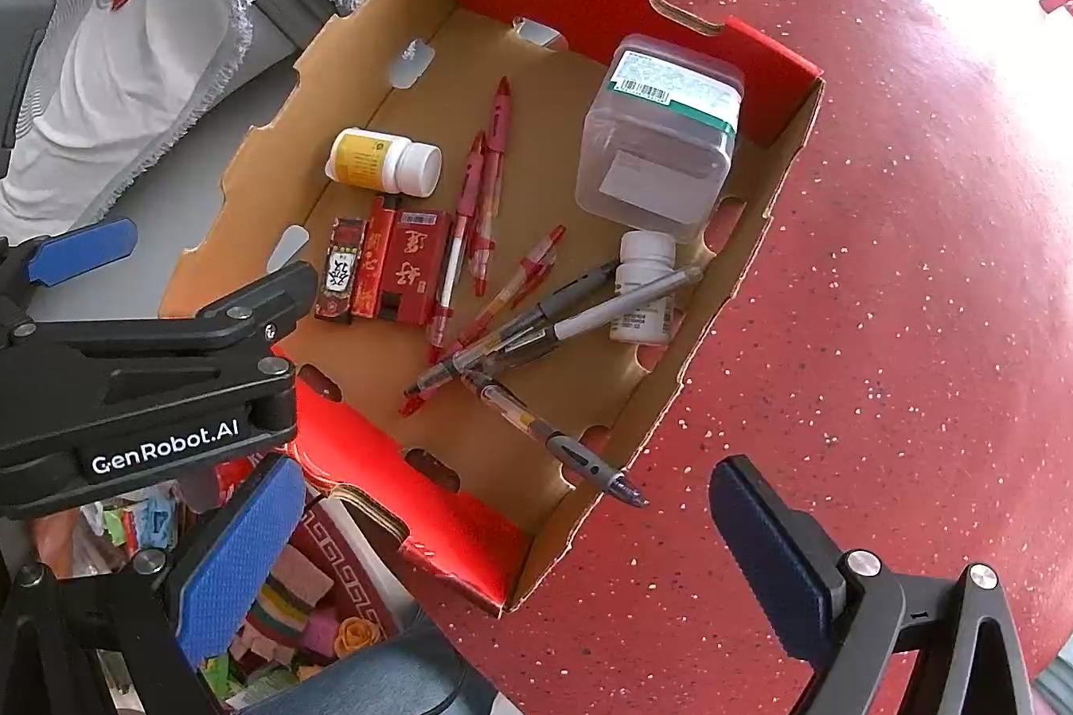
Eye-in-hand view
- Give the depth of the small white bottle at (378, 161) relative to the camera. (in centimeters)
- approx. 25.9 cm
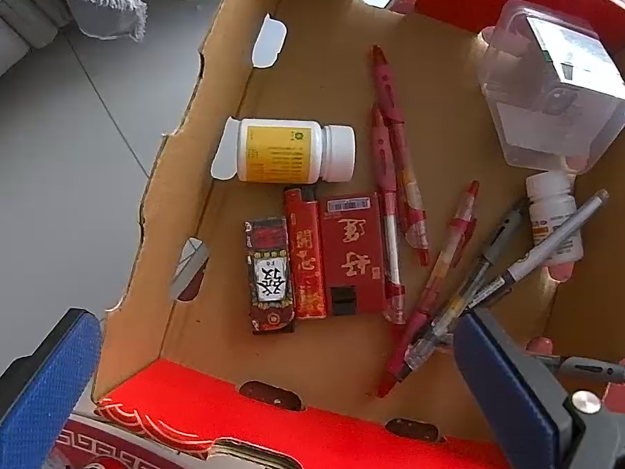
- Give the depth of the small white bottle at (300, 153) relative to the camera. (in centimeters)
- approx. 21.3 cm
